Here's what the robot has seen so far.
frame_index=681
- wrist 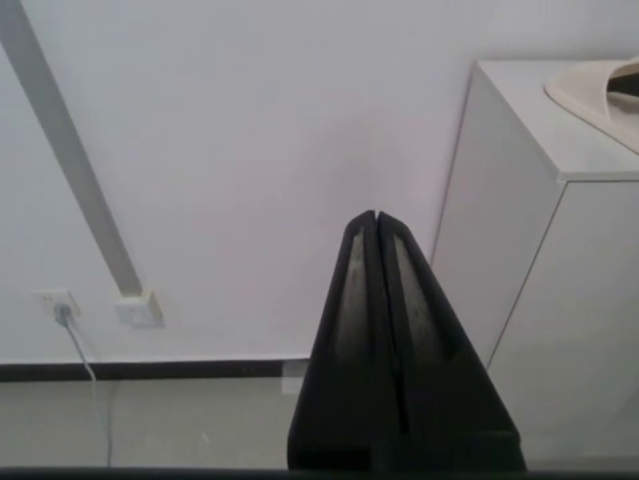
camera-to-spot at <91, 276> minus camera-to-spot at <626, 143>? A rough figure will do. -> about 0.48 m
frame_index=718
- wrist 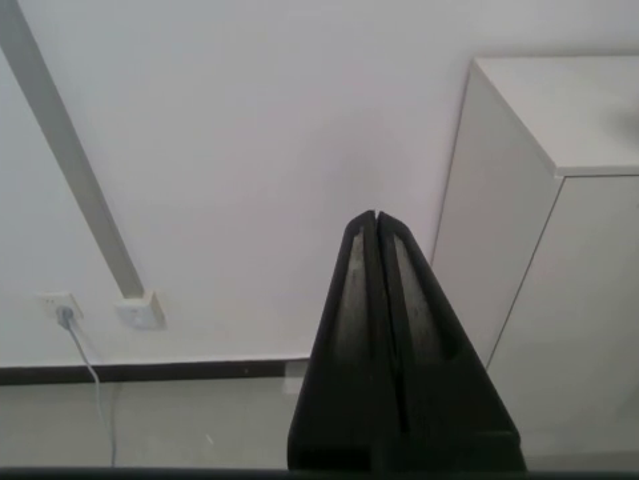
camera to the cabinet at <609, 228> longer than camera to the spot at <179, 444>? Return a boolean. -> false
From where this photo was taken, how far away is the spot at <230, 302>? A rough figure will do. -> about 0.96 m
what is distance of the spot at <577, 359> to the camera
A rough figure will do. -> about 0.60 m
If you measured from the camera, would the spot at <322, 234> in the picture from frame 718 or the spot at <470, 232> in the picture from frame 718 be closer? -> the spot at <470, 232> in the picture from frame 718
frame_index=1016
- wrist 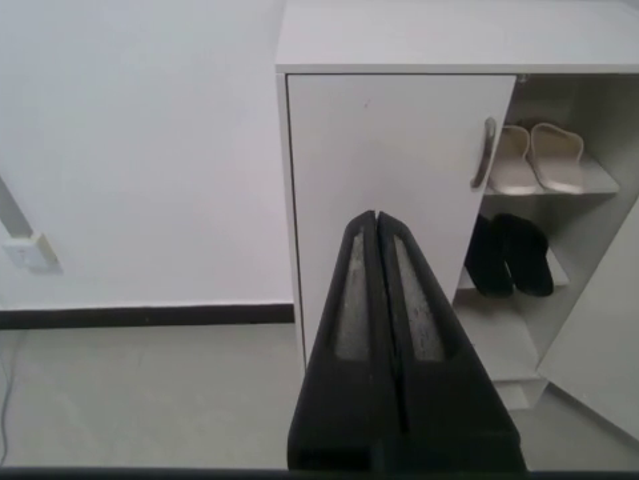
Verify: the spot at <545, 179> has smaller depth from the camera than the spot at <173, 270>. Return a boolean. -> true
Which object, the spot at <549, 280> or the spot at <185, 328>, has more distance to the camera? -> the spot at <185, 328>
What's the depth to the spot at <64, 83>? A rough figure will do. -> about 0.80 m
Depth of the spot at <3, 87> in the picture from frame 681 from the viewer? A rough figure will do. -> about 0.65 m
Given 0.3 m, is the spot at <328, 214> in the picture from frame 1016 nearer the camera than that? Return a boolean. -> false
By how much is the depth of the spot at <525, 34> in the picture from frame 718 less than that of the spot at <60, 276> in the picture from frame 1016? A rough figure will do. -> 0.51 m
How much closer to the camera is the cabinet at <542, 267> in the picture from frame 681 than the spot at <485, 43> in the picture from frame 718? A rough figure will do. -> 0.14 m
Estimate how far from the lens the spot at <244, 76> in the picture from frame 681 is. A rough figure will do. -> about 0.64 m
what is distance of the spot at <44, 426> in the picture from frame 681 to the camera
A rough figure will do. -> about 1.07 m
